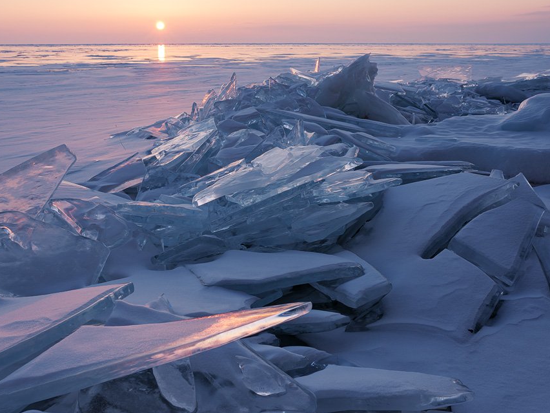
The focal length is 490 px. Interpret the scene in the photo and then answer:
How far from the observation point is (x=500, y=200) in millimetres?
2142

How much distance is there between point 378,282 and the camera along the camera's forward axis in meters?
1.65

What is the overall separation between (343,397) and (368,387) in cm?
6

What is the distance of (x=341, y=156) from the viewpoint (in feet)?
8.91

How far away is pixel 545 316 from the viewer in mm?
1604

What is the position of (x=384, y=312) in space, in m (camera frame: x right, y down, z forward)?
(0.37, 0.36, 1.68)

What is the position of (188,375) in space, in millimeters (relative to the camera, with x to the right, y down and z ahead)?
(-185, 360, 1037)

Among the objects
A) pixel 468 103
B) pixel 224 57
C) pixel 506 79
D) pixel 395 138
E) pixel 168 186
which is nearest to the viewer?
pixel 168 186

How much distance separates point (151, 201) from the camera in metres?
2.59

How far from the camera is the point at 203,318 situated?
1.14 metres

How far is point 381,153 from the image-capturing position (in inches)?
130

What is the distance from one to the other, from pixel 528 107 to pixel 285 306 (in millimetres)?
3619

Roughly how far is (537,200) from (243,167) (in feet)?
4.15

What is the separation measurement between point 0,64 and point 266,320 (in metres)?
18.3

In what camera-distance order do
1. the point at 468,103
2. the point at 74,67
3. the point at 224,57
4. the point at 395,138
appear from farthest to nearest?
1. the point at 224,57
2. the point at 74,67
3. the point at 468,103
4. the point at 395,138

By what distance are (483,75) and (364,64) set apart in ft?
25.9

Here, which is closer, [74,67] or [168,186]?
[168,186]

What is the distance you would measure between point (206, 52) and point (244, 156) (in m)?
32.1

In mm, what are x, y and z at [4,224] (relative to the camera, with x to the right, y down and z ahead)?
(-1012, 68, 1796)

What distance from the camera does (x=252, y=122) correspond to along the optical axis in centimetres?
372

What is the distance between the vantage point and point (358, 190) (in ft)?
6.85

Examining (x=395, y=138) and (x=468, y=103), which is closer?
(x=395, y=138)

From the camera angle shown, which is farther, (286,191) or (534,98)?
(534,98)
